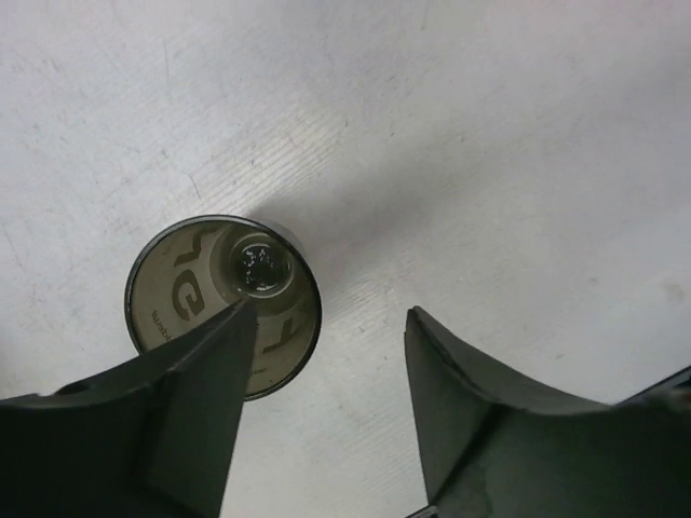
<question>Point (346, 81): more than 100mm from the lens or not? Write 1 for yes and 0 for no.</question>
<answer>1</answer>
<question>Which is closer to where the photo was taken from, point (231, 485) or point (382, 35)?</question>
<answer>Point (382, 35).</answer>
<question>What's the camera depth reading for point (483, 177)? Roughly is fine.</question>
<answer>268mm.</answer>
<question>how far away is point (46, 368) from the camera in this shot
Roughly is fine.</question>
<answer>297mm.</answer>
